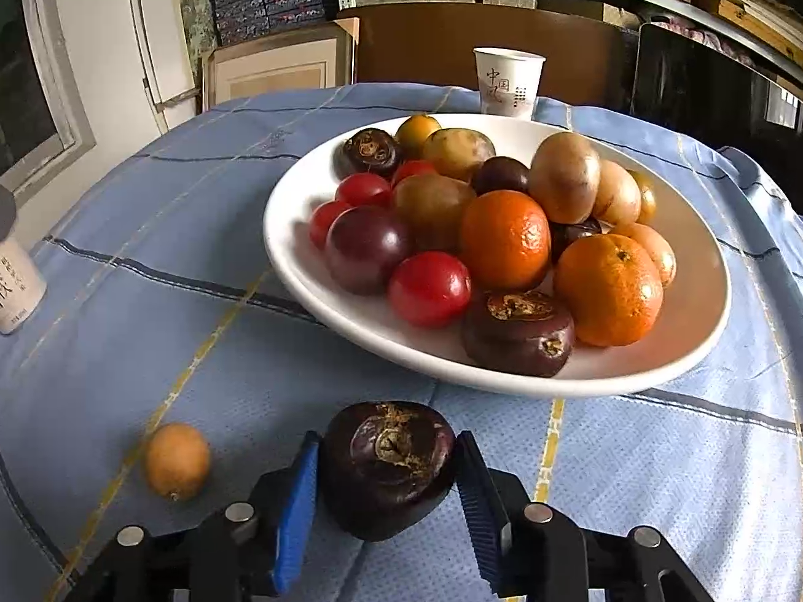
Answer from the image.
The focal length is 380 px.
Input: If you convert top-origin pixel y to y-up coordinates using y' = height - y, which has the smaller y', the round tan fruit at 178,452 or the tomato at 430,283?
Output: The round tan fruit
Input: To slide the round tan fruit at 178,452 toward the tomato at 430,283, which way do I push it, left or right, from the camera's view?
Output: Right
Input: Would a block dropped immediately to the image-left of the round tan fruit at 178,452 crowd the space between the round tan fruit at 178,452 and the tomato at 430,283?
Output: No
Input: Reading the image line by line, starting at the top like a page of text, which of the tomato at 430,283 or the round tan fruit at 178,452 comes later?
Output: The round tan fruit
